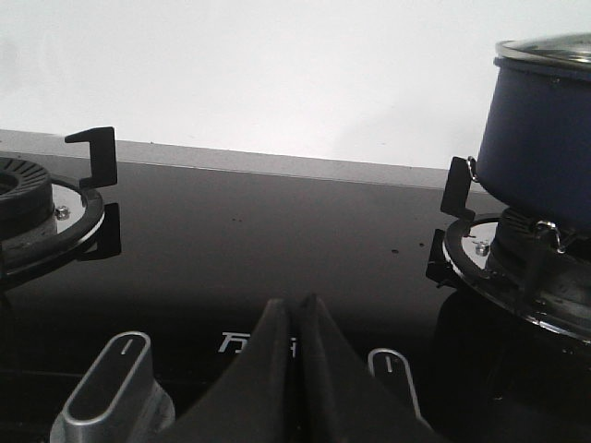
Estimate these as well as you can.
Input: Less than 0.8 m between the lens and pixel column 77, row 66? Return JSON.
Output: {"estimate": true}
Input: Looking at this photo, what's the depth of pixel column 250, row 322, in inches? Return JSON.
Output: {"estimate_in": 10.2}
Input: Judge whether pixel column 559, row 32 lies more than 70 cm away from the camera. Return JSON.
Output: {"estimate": false}
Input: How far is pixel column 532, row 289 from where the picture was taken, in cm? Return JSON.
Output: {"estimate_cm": 27.6}
